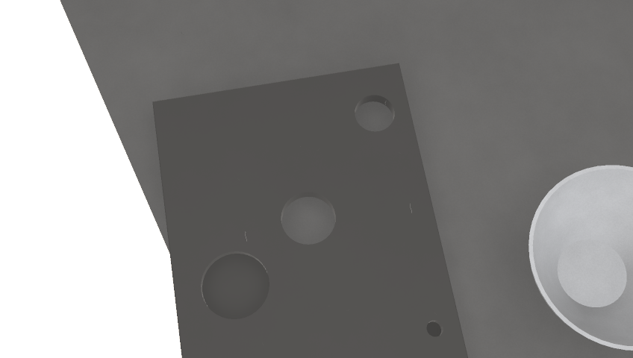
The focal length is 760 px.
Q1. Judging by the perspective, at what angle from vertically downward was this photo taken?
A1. 19°

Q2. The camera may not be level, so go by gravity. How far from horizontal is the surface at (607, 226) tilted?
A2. 55°

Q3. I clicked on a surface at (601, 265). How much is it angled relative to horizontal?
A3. 0°

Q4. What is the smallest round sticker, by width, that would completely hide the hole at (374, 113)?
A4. 2.3 cm

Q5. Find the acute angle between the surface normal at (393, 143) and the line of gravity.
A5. 0°

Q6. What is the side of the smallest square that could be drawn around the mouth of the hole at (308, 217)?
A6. 3.0 cm

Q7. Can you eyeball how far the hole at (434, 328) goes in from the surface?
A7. 0.7 cm

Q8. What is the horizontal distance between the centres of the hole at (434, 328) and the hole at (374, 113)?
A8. 12.6 cm

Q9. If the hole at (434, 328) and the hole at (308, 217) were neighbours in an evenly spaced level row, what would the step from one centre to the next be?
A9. 9.0 cm

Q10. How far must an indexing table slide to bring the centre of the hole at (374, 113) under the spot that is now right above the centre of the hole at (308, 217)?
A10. 7.3 cm

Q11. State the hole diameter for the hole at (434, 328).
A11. 0.9 cm

